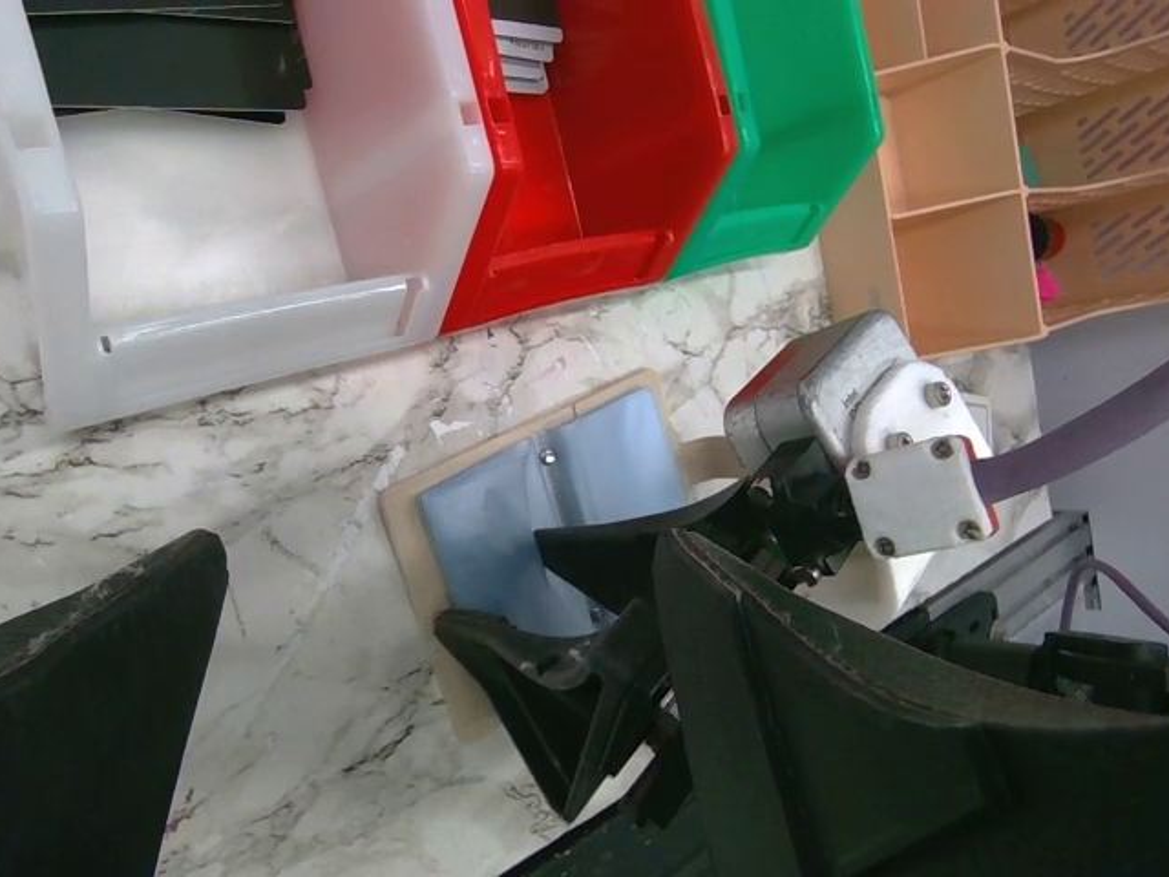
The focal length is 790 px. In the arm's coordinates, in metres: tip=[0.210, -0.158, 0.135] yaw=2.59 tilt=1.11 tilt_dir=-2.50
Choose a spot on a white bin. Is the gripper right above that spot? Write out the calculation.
White bin: pixel (271, 238)
Spot straight below the gripper: (216, 543)
Error right in the picture ~ 0.012 m
Error up in the picture ~ 0.100 m
Picture right, in the arm's axes = (cos(yaw), sin(yaw)) = (cos(2.59), sin(2.59)) = (-0.852, 0.524)
Picture up, in the arm's axes = (-sin(yaw), cos(yaw)) = (-0.524, -0.852)
Move = error right * picture right + error up * picture up = 0.012 * (-0.852, 0.524) + 0.100 * (-0.524, -0.852) = (-0.063, -0.079) m
Goal = tip + move = (0.210, -0.158) + (-0.063, -0.079) = (0.147, -0.237) m
Distance to move = sqrt((-0.063)**2 + (-0.079)**2) = 0.101 m
Lined up (within 0.02 m)? 0.101 >= 0.02, so no
